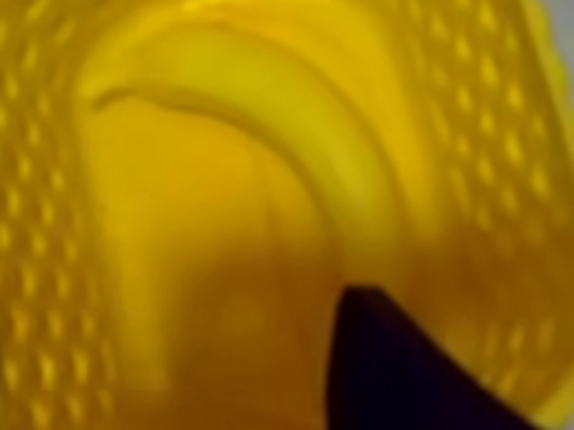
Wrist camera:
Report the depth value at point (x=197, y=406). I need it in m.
About 0.349 meters
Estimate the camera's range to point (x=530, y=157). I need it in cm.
About 29.3 centimeters
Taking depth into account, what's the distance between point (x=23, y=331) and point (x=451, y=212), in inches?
About 6.3 inches
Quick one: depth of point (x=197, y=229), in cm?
About 36.4 centimeters
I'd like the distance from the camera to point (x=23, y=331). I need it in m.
About 0.291 meters
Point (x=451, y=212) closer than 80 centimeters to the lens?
Yes
